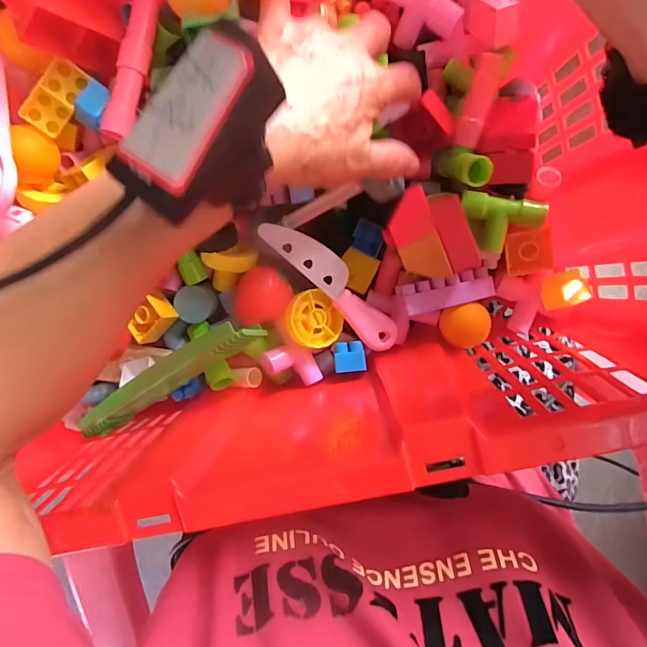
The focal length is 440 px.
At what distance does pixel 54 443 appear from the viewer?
34.4cm

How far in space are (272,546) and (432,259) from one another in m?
0.204

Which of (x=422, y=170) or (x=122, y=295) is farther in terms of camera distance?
(x=422, y=170)

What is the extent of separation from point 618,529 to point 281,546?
488mm

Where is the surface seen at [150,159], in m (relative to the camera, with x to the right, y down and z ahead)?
(-0.063, -0.059, 0.158)

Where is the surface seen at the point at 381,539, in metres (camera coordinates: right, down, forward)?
(0.036, 0.132, 0.268)

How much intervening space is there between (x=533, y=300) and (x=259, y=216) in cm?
21.7

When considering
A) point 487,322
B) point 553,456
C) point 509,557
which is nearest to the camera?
point 553,456

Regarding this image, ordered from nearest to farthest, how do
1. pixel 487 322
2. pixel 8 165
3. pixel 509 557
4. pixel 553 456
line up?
pixel 553 456, pixel 509 557, pixel 8 165, pixel 487 322

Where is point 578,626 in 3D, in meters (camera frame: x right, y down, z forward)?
(0.119, 0.142, 0.205)

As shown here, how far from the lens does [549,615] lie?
204 mm

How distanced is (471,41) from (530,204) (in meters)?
0.126

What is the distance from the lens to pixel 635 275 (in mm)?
264

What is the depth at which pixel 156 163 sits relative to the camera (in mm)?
158

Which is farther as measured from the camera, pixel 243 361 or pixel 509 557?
pixel 243 361

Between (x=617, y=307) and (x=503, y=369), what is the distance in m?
0.090

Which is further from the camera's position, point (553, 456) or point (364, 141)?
point (364, 141)

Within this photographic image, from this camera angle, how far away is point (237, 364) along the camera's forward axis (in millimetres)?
343

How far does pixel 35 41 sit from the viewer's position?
0.857 ft

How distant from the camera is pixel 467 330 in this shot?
32.1 centimetres

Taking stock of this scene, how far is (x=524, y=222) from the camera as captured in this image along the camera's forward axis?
0.977 ft

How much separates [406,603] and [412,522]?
47mm

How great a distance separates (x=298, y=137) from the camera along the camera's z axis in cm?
21.4
